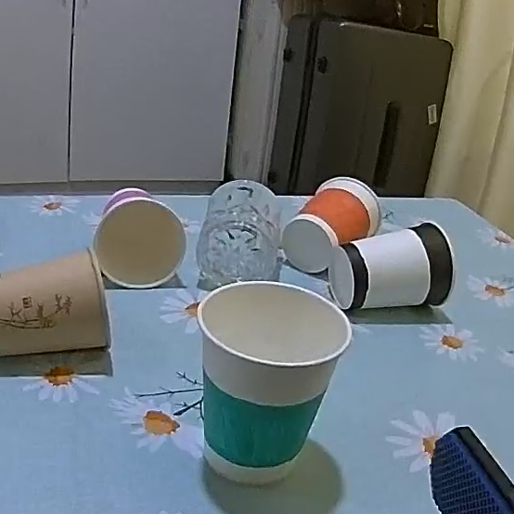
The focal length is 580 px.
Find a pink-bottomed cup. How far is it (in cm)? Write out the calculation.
Position in the image: (138, 239)
Endpoints: (122, 287), (157, 200)
Apparent span = sqrt((157 - 122)^2 + (287 - 200)^2) = 94 px
Actual span: about 7.7 cm
Distance from the camera = focal length * actual span / apparent span = 580 * 7.7 / 94 = 47.5 cm
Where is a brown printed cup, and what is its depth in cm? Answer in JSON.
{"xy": [38, 314], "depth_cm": 34.6}
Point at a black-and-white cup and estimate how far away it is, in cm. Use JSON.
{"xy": [392, 267], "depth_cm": 44.3}
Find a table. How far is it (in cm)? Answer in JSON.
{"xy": [56, 491], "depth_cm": 27.6}
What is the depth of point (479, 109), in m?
1.255
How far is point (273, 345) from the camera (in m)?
0.306
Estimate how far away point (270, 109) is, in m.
1.601
